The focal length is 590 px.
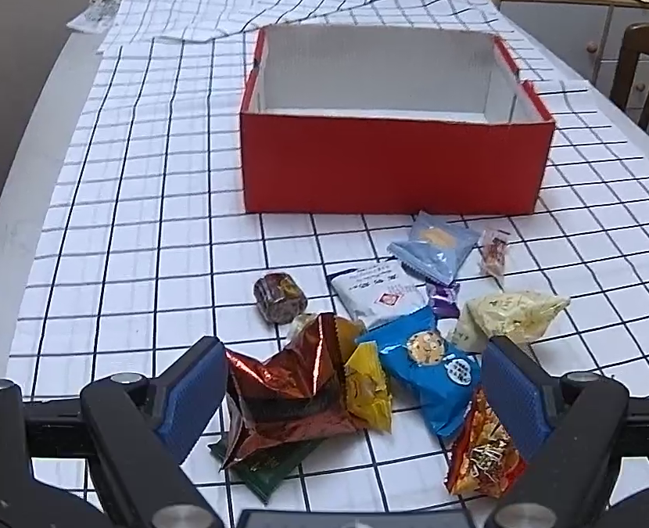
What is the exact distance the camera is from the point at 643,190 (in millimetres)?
594

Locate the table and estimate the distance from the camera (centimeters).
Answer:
(636, 250), 52.2 centimeters

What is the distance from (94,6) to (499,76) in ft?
2.55

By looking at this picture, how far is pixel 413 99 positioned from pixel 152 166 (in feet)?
1.05

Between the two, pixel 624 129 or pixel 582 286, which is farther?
pixel 624 129

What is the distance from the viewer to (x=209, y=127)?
66.8 cm

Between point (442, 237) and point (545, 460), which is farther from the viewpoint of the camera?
point (442, 237)

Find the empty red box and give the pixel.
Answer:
(397, 164)

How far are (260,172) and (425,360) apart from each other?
0.23 meters

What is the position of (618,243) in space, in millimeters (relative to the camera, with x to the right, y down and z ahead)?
(290, -16, 529)

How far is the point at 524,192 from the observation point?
0.54 metres

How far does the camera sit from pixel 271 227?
21.28 inches

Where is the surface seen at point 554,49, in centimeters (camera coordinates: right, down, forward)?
(49.0, -45.1, 111.8)

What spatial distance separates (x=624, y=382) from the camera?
1.346 ft

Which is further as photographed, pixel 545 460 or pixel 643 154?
pixel 643 154

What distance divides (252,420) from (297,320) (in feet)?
0.41

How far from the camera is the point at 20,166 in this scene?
0.61 meters

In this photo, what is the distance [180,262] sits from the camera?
0.50 meters

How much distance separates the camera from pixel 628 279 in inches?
19.37
